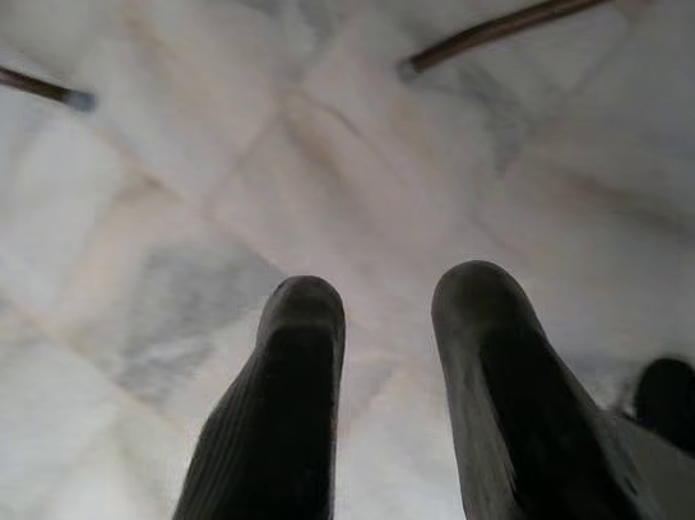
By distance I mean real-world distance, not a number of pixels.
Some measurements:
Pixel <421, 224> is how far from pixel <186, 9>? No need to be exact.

471 millimeters.

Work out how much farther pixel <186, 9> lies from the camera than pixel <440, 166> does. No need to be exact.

119 millimeters.

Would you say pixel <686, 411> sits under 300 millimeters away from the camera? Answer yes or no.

No.

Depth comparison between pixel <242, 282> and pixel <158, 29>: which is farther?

Pixel <158, 29>.

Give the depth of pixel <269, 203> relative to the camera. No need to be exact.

669 millimeters.

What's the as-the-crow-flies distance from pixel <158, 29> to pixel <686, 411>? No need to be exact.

861 millimeters.

